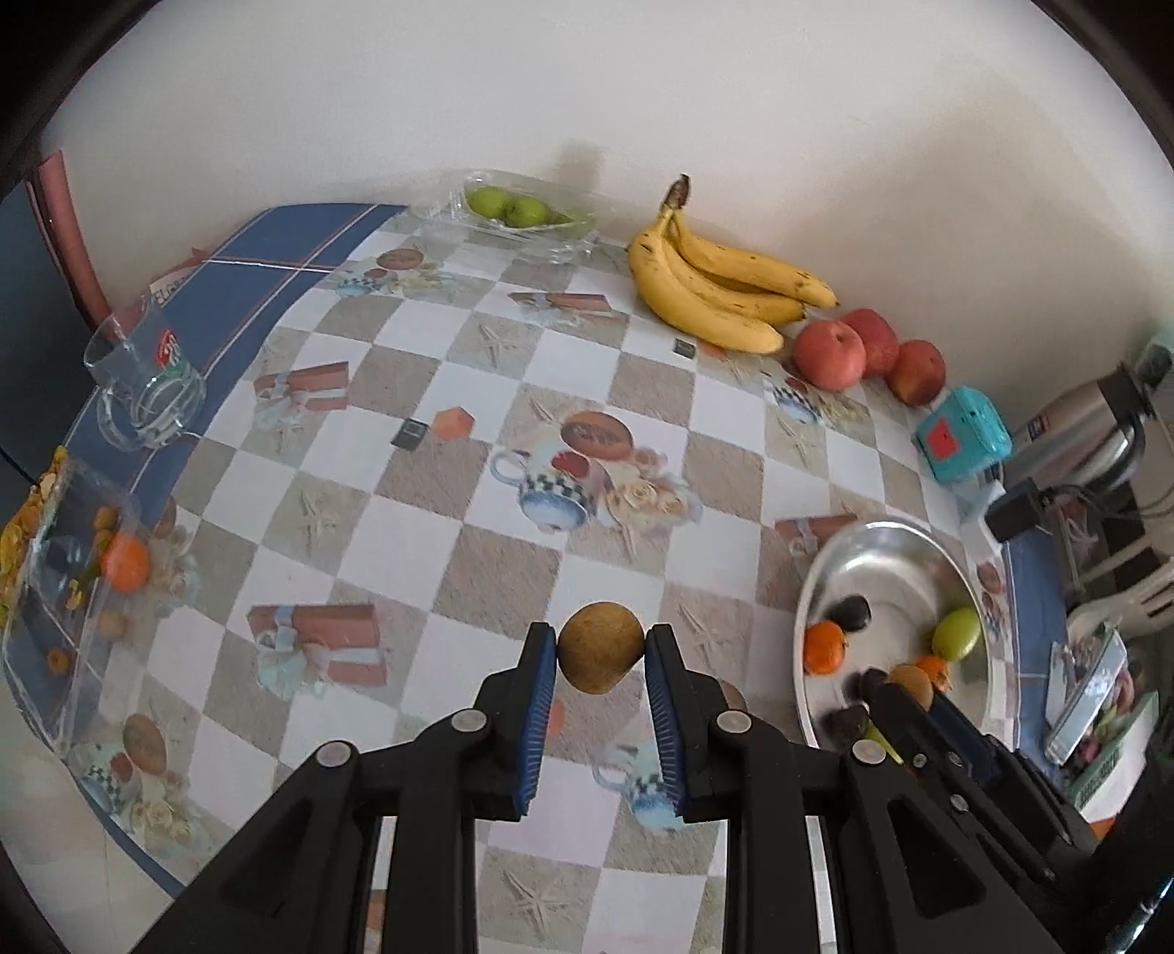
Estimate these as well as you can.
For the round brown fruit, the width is 2.6 cm.
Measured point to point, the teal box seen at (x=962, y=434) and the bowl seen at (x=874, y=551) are 18.5 cm apart.
